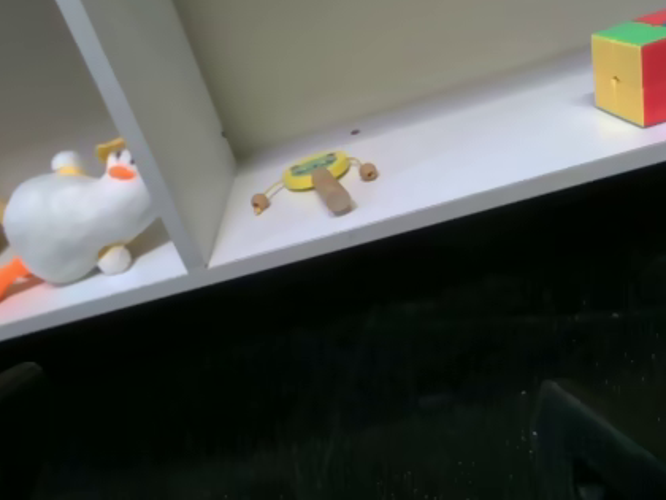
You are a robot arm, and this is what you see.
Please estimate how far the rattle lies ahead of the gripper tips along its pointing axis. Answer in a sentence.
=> Along where the gripper points, the separation between its tips and the rattle is 26.1 centimeters.
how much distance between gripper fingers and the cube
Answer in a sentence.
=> The gap from the gripper tips to the cube is around 29.7 centimeters.
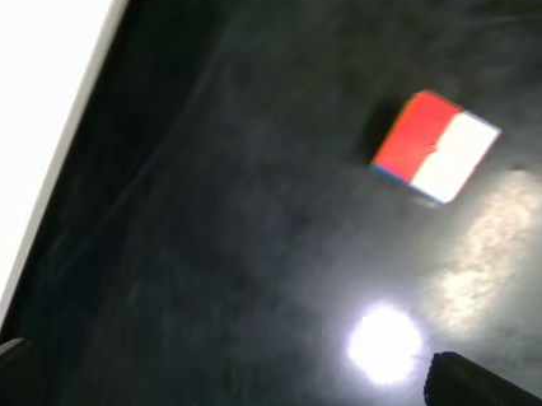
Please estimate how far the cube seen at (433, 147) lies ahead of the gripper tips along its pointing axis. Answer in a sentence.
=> Along where the gripper points, the separation between its tips and the cube seen at (433, 147) is 17.0 centimeters.
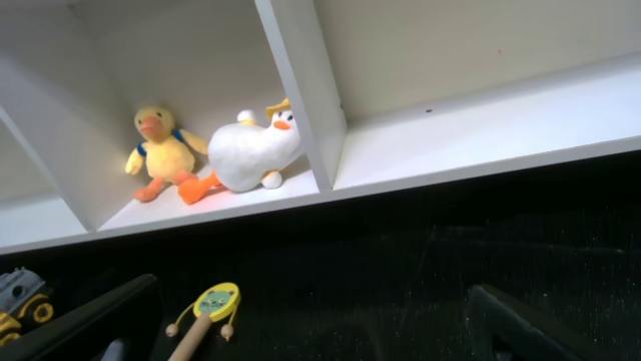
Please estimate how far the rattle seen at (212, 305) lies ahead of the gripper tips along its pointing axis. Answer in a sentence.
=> Along where the gripper points, the separation between its tips and the rattle seen at (212, 305) is 16.4 centimeters.
